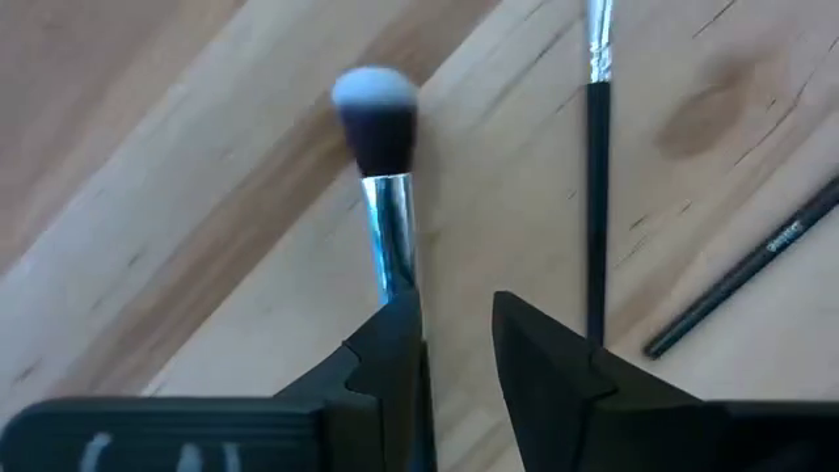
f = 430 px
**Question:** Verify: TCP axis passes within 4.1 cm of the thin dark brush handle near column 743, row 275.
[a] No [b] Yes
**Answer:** [a]

